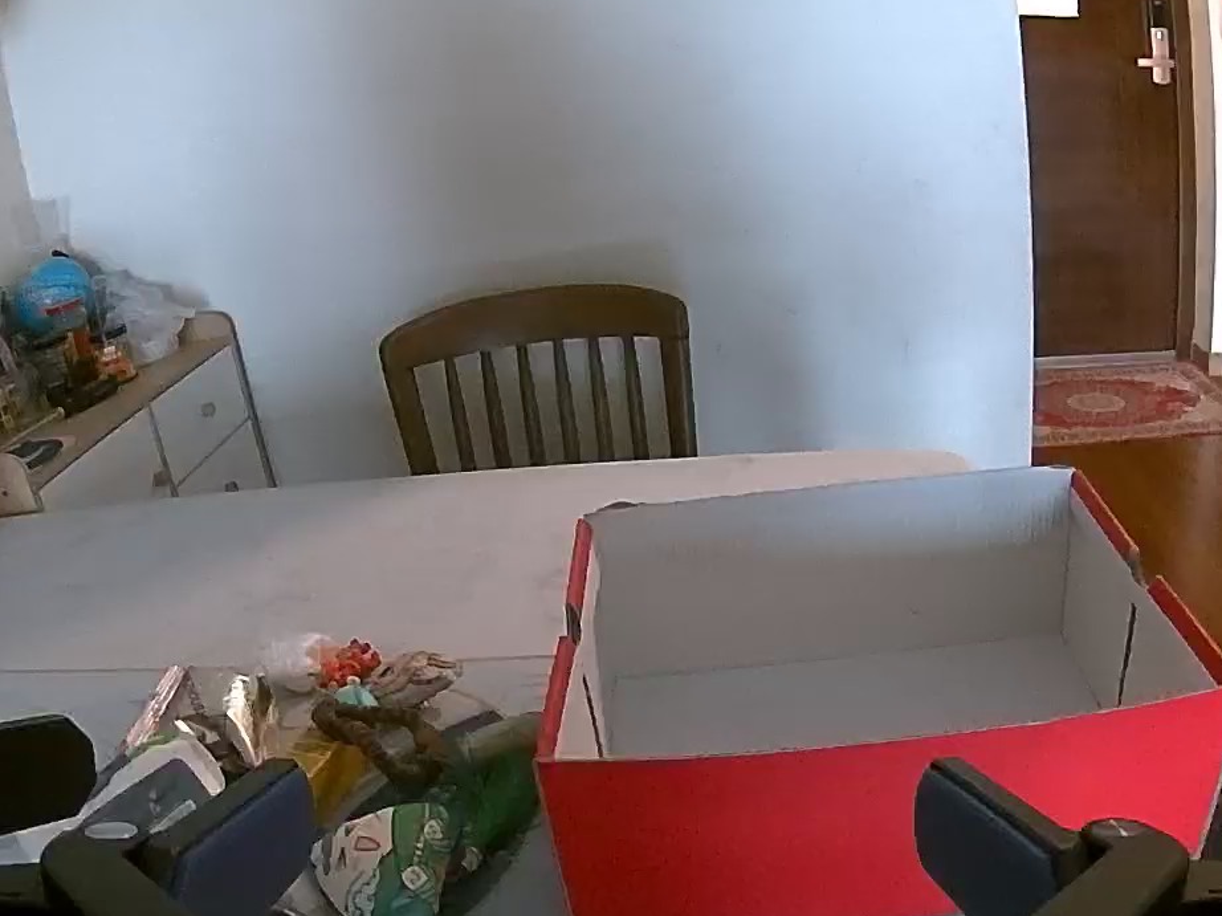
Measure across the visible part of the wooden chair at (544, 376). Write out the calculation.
Real span ≈ 43.8 cm
Edge pixels: (386, 388), (689, 366)
Span in pixels = sqrt((689 - 386)^2 + (388 - 366)^2) = 304 px
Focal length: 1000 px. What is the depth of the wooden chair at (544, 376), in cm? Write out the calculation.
Distance = focal length * real span / span in pixels = 1000 * 43.8 / 304 = 144.1 cm
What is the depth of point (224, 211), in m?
1.391
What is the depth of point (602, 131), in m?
1.342
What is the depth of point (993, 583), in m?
0.554
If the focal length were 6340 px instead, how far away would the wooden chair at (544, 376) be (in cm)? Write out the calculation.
Distance = focal length * real span / span in pixels = 6340 * 43.8 / 304 = 913.5 cm
